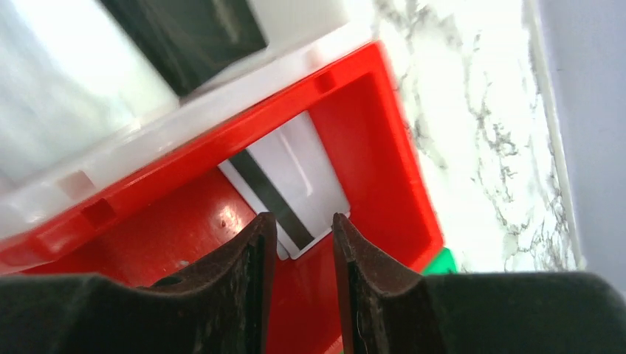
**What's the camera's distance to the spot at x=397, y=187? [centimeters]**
17.0 centimeters

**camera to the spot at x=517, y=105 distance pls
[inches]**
13.6 inches

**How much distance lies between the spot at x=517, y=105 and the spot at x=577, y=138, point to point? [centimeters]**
13.7 centimeters

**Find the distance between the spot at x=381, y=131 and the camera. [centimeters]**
15.4 centimeters

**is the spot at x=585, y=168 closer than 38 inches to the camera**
yes

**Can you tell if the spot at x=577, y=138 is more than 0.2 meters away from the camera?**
yes

